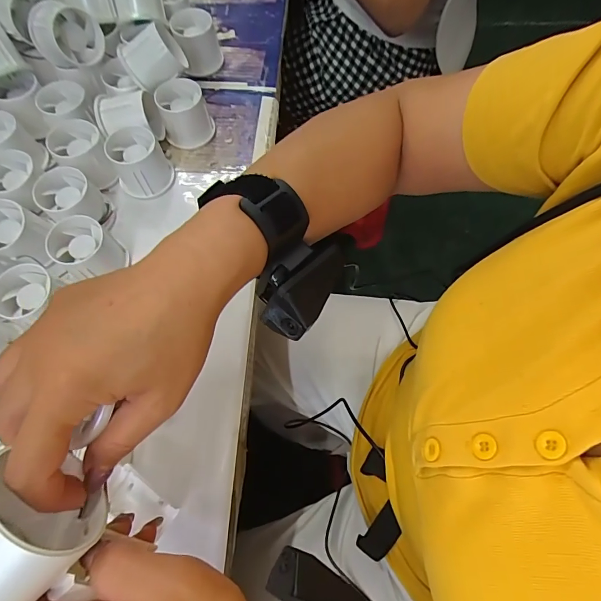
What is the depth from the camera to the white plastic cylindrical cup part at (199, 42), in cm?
46.4
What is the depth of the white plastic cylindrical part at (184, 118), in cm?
42.2
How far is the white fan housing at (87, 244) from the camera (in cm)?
35.7
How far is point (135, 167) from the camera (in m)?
0.37
